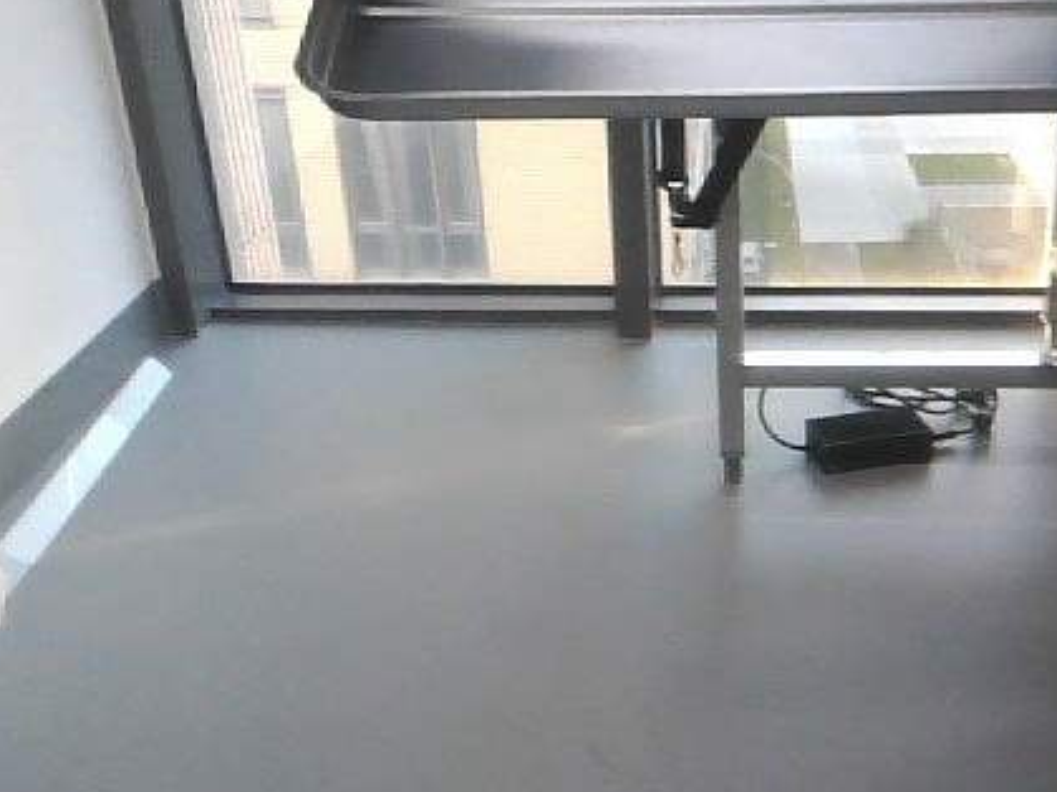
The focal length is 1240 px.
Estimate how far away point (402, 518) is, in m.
1.773
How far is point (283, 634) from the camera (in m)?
1.533
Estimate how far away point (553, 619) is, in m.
1.545
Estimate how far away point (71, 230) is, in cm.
200.3
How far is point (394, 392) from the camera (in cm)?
209.6
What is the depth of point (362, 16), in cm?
34.8
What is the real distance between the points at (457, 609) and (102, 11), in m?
1.268
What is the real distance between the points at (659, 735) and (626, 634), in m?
0.167
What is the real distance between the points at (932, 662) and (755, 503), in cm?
40.9
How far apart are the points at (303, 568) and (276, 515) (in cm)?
13.9
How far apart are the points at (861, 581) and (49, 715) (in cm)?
97.7
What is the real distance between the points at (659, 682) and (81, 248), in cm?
125.6
